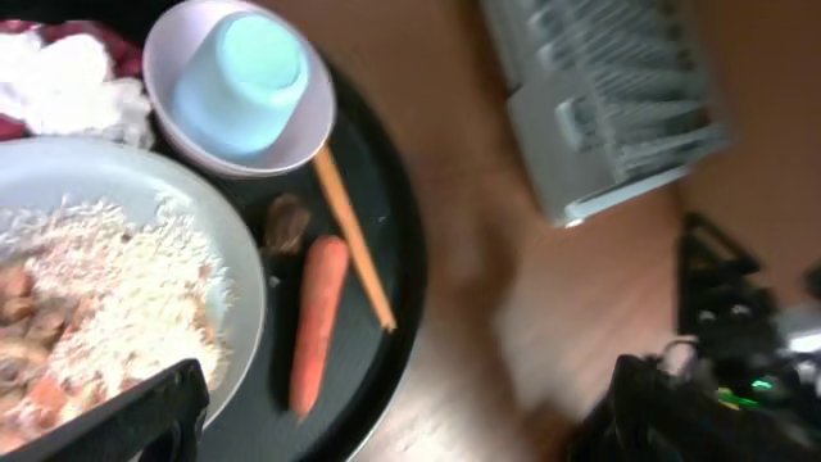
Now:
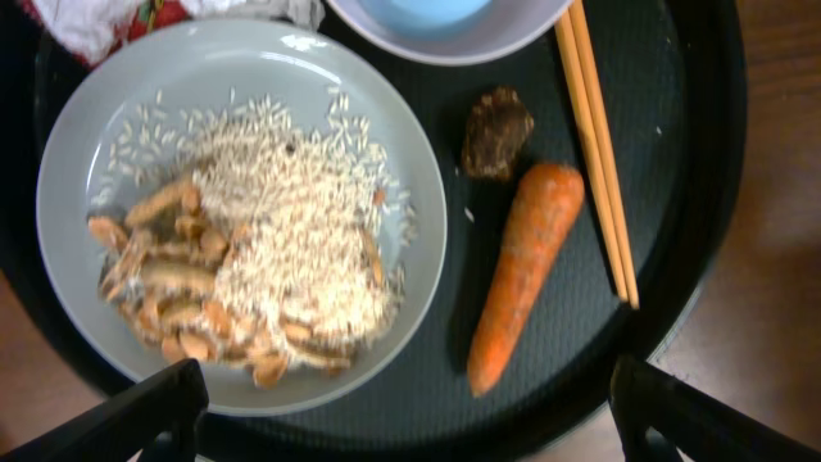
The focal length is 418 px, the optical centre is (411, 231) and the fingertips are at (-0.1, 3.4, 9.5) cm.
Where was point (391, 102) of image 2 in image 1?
[213, 200]
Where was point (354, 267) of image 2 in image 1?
[189, 328]
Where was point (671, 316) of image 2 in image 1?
[414, 329]
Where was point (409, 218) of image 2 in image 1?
[230, 286]
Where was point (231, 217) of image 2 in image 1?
[70, 295]
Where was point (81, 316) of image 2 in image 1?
out of view
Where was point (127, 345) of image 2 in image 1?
out of view
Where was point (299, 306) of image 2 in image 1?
[144, 365]
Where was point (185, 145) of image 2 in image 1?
[8, 239]
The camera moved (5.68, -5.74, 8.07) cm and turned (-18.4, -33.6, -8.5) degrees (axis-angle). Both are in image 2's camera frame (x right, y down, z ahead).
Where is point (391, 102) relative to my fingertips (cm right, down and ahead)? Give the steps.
Same point in image 1: (213, 200)
Lens distortion: small
Corrected for the turn = (213, 200) rotated by (18.4, 33.6, 8.5) degrees = (485, 51)
Parallax in x = 485 - 391 = 94 px
Pixels from centre = 485 - 411 = 74 px
Depth = (focal length · move right - pixels from centre · move ahead) / parallax = (418 · 5.68 - 74 · 8.07) / 94 = (2374.24 - 597.18) / 94 = 1777.06 / 94 = 18.9 cm
Right of the camera = (x - centre x) · depth / focal length = (391 - 411) · 18.9 / 418 = -0.9 cm
Down from the camera = (y - centre y) · depth / focal length = (102 - 231) · 18.9 / 418 = -5.8 cm
Offset = (right, down, depth) - fingertips = (-0.9, -5.8, 18.9) - (-0.1, 3.4, 9.5) = (-0.8, -9.2, 9.4) cm
Between the fingers? no
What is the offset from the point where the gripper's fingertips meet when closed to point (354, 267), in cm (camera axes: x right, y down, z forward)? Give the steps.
Same point in image 1: (189, 328)
Lens distortion: small
Corrected for the turn = (189, 328) rotated by (18.4, 33.6, 8.5) degrees = (454, 173)
Parallax in x = 454 - 354 = 100 px
Pixels from centre = 454 - 411 = 43 px
Depth = (focal length · move right - pixels from centre · move ahead) / parallax = (418 · 5.68 - 43 · 8.07) / 100 = (2374.24 - 347.01) / 100 = 2027.23 / 100 = 20.3 cm
Right of the camera = (x - centre x) · depth / focal length = (354 - 411) · 20.3 / 418 = -2.8 cm
Down from the camera = (y - centre y) · depth / focal length = (267 - 231) · 20.3 / 418 = 1.7 cm
Offset = (right, down, depth) - fingertips = (-2.8, 1.7, 20.3) - (-0.1, 3.4, 9.5) = (-2.7, -1.7, 10.8) cm
Between the fingers? no
